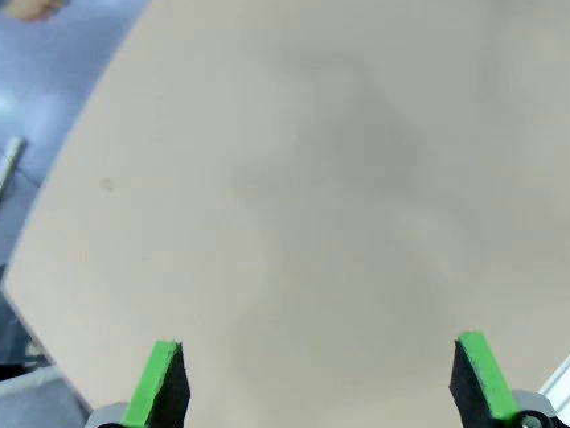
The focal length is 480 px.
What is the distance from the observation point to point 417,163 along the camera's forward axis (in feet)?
1.39

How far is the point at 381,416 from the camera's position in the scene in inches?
16.80

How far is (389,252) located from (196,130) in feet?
0.80

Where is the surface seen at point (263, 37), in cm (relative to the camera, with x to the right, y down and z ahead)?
(-2.4, -18.5, 48.2)

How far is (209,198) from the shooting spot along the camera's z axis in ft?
1.64

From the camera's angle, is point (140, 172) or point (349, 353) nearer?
point (349, 353)

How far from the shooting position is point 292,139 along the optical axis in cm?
46.8

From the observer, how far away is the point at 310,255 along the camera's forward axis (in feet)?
1.50

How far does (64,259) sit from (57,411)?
5.122 feet

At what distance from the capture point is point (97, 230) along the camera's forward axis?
56.0 cm

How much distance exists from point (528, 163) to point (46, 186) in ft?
1.90

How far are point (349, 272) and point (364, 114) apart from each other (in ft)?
0.49

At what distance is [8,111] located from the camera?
6.292 ft

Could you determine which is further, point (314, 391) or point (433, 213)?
point (314, 391)

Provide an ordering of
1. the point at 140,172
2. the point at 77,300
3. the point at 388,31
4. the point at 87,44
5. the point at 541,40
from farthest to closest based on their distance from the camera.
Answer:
1. the point at 87,44
2. the point at 77,300
3. the point at 140,172
4. the point at 388,31
5. the point at 541,40

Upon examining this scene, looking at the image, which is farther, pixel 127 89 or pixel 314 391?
pixel 127 89

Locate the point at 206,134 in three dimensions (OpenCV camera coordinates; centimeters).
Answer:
(-8.4, -8.5, 50.4)

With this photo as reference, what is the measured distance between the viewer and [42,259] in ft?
1.97

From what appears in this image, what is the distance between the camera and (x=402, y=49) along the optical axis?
42.9cm

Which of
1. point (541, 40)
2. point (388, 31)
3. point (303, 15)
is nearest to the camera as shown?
point (541, 40)

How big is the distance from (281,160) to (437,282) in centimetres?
19.0

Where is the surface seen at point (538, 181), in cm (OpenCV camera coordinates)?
(22.3, -2.9, 38.1)
